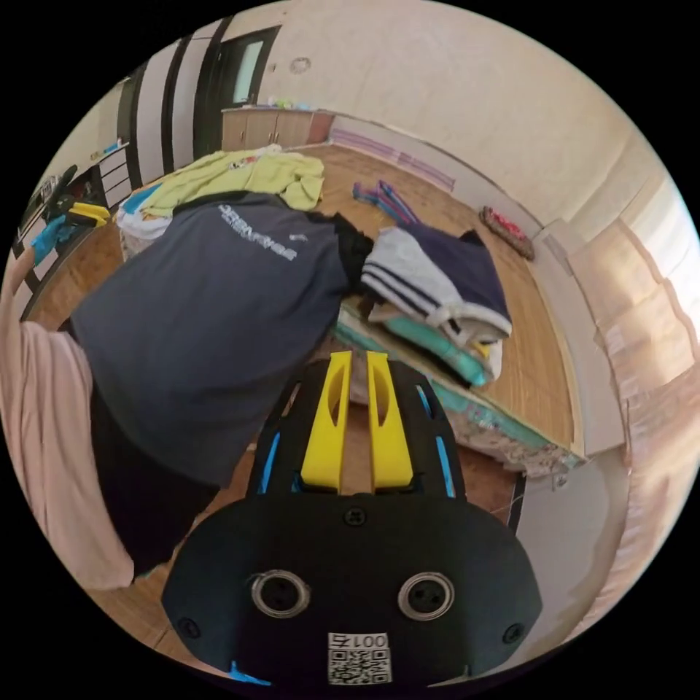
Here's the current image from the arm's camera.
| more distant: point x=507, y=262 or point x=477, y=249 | point x=507, y=262 |
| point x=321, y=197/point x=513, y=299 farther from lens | point x=513, y=299 |
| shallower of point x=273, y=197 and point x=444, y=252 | point x=444, y=252 |
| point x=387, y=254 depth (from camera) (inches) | 15.1 |
